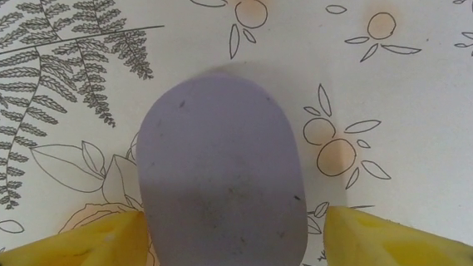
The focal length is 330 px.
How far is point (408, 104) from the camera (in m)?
0.099
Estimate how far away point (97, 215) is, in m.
0.106
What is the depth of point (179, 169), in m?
0.077
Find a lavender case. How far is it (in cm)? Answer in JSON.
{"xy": [221, 156], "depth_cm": 7.6}
